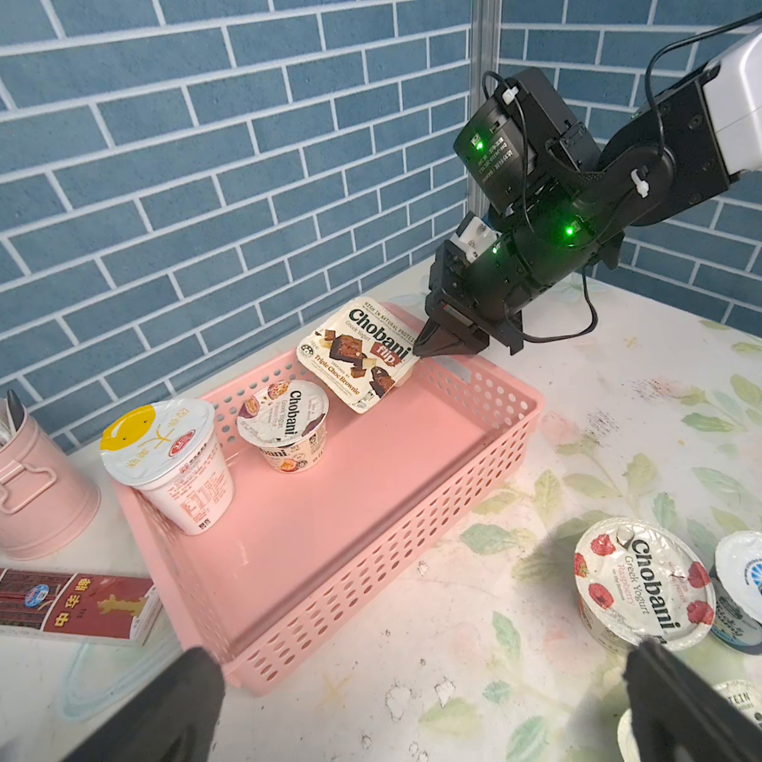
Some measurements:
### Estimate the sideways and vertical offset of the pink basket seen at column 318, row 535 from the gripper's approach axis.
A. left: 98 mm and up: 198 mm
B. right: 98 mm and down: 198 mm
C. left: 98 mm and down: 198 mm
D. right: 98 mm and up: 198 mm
C.

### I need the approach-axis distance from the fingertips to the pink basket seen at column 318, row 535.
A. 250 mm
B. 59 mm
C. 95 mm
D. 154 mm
A.

